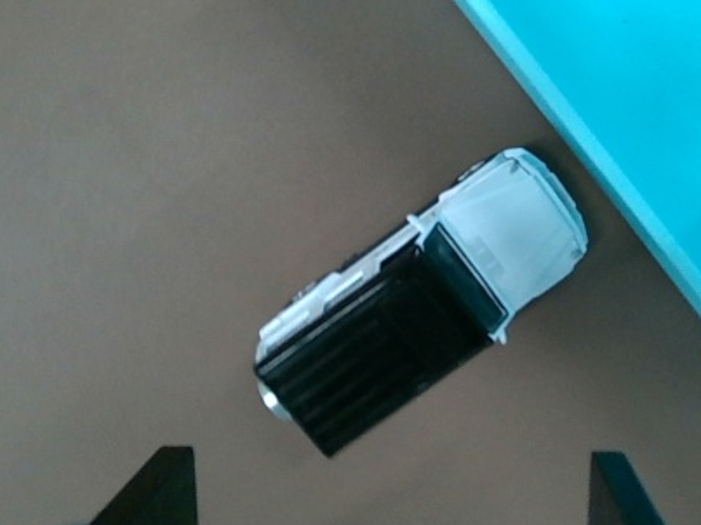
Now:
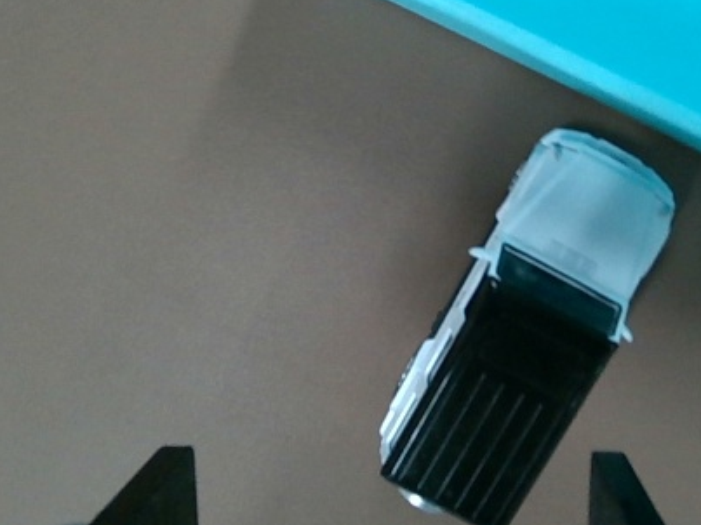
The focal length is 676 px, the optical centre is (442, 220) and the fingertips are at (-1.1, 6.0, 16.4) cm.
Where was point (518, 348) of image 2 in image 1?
[413, 312]
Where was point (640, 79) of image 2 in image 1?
[605, 138]
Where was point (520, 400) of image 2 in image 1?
[396, 354]
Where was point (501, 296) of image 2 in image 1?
[419, 264]
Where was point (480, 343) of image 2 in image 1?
[385, 295]
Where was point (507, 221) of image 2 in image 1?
[447, 205]
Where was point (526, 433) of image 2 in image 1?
[388, 383]
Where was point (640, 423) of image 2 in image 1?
[480, 413]
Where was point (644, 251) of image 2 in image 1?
[545, 277]
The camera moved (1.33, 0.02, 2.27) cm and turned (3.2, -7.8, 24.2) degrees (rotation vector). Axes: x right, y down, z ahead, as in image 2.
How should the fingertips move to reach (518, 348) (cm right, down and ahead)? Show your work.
Match in image 1: (413, 312)
Lens distortion: small
Corrected for the turn = (413, 312) rotated by (-3.2, 7.8, -24.2) degrees = (552, 335)
Parallax in x = 552 − 518 = 34 px
Pixels from centre = 552 − 442 = 110 px
Depth = (focal length × move right − pixels from centre × move ahead) / parallax = (676 × 1.33 − 110 × 2.27) / 34 = (899.08 − 249.7) / 34 = 649.38 / 34 = 19.1 cm
Right of the camera = (x − centre x) × depth / focal length = (518 − 442) × 19.1 / 676 = 2.1 cm
Down from the camera = (y − centre y) × depth / focal length = (348 − 220) × 19.1 / 676 = 3.6 cm
Offset = (right, down, depth) − fingertips = (2.1, 3.6, 19.1) − (-1.1, 6.0, 16.4) = (3.2, -2.4, 2.7) cm
Between the fingers? no
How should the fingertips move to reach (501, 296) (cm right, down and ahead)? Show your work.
Match in image 1: (419, 264)
Lens distortion: small
Corrected for the turn = (419, 264) rotated by (-3.2, 7.8, -24.2) degrees = (537, 288)
Parallax in x = 537 − 501 = 36 px
Pixels from centre = 537 − 442 = 95 px
Depth = (focal length × move right − pixels from centre × move ahead) / parallax = (676 × 1.33 − 95 × 2.27) / 36 = (899.08 − 215.65) / 36 = 683.43 / 36 = 19.0 cm
Right of the camera = (x − centre x) × depth / focal length = (501 − 442) × 19.0 / 676 = 1.7 cm
Down from the camera = (y − centre y) × depth / focal length = (296 − 220) × 19.0 / 676 = 2.1 cm
Offset = (right, down, depth) − fingertips = (1.7, 2.1, 19.0) − (-1.1, 6.0, 16.4) = (2.8, -3.9, 2.6) cm
Between the fingers? no
